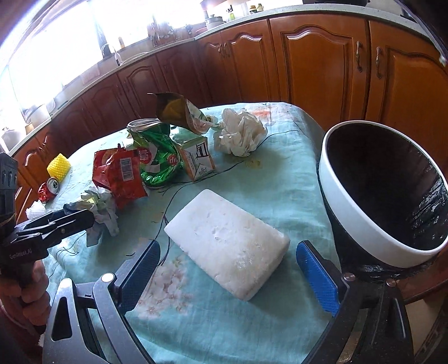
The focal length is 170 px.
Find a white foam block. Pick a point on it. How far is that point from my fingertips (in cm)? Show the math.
Where the fingertips would meet: at (229, 239), depth ≈ 12.9 cm
White foam block: at (226, 243), depth ≈ 10.1 cm
Ahead = object depth - fingertip depth = 10.1 - 12.9 = -2.8 cm
Right of the fingertips ≈ -0.2 cm
Down from the fingertips ≈ -0.5 cm
Total distance = √(ahead² + right² + down²) = √((-2.8)² + (-0.2)² + (-0.5)²) = 2.9 cm
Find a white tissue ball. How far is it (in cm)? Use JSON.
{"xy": [240, 134], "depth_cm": 18.8}
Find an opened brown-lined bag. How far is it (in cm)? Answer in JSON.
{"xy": [176, 111], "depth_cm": 16.3}
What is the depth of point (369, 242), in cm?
9.7
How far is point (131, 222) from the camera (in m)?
0.179
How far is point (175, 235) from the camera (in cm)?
11.6
